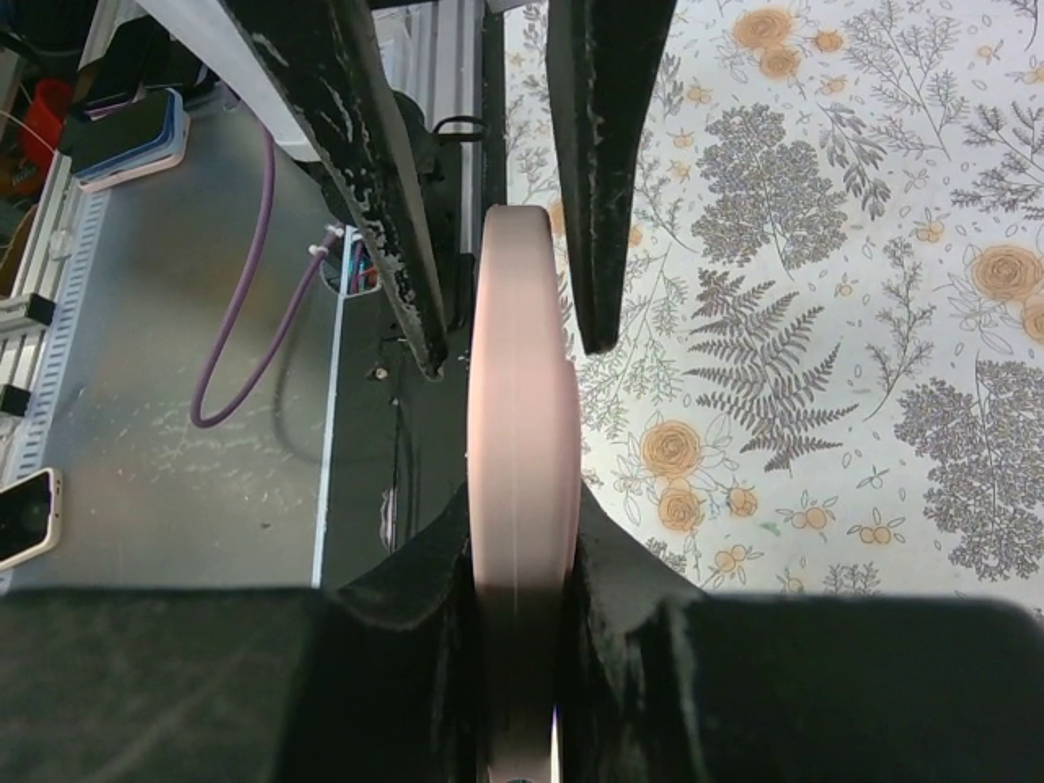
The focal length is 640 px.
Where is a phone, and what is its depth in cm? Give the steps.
Position in the image: (30, 504)
Edge pixels: (30, 475), (30, 558)
Apparent size = 558 - 475 = 83 px
Actual size ≈ 8.1 cm
Depth = focal length * actual size / apparent size = 640 * 8.1 / 83 = 62.5 cm
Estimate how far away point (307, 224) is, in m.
0.618
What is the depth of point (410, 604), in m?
0.071
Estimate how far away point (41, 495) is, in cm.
59.5
